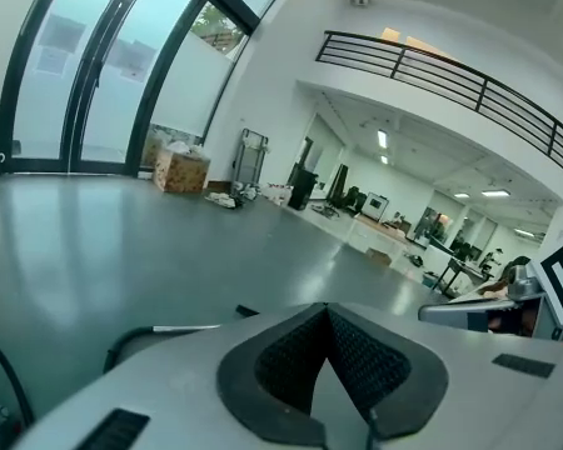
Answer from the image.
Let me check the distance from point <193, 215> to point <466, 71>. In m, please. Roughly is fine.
4.7
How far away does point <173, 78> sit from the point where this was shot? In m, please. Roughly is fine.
1.9
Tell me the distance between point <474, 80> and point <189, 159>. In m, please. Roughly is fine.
4.7
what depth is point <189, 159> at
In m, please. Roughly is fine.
2.3
